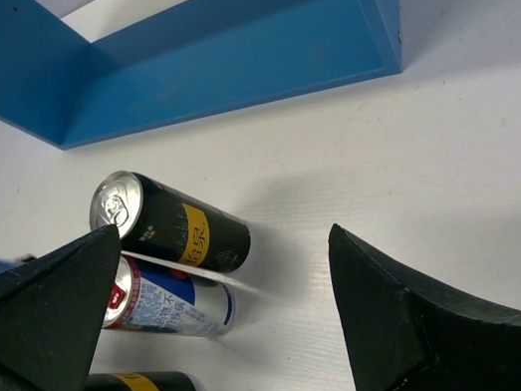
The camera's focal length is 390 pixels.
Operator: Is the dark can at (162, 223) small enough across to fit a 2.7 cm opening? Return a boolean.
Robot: False
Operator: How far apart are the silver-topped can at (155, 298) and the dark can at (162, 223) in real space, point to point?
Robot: 5.3 cm
